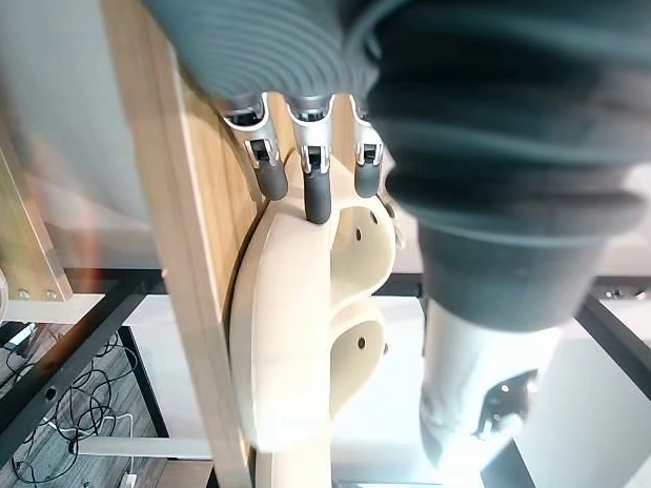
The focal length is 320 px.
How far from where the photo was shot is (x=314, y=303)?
0.12m

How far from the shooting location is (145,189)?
6.9 cm

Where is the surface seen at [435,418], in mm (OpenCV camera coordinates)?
(26, 41, 73)

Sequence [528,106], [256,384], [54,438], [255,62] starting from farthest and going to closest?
[54,438] > [256,384] > [255,62] > [528,106]

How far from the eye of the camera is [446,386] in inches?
2.62

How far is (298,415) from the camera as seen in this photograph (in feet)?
0.36

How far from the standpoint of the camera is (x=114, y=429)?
1.21m

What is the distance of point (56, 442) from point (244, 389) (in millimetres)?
1312

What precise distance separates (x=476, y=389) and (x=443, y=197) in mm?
42

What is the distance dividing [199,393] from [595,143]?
10.9cm

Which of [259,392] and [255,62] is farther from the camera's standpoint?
[259,392]

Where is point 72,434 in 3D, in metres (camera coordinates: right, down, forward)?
(-0.809, 0.610, 1.017)

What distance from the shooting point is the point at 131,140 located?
65 mm

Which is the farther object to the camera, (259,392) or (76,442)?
(76,442)

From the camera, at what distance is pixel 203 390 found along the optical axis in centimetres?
9.5

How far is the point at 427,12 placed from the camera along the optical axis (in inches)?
1.83

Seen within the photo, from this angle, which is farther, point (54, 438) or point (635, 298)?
point (54, 438)

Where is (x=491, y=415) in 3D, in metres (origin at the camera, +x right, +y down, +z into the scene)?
(0.035, 0.036, 0.064)

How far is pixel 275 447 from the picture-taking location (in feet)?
0.36

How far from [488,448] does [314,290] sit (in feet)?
0.23

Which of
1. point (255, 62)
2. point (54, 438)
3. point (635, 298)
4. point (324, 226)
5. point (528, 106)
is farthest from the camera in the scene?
point (54, 438)

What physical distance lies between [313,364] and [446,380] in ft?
0.19

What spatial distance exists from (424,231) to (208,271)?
50 mm
